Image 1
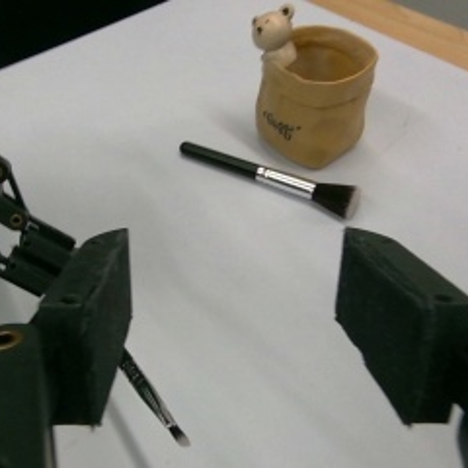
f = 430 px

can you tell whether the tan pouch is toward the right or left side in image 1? Right.
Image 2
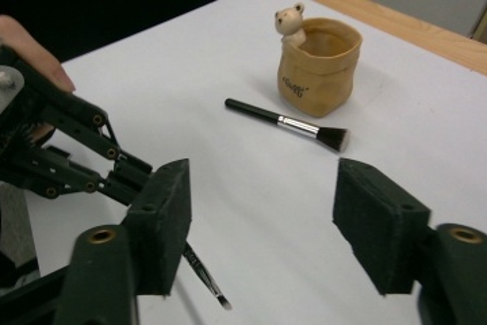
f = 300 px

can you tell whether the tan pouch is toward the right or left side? Right.
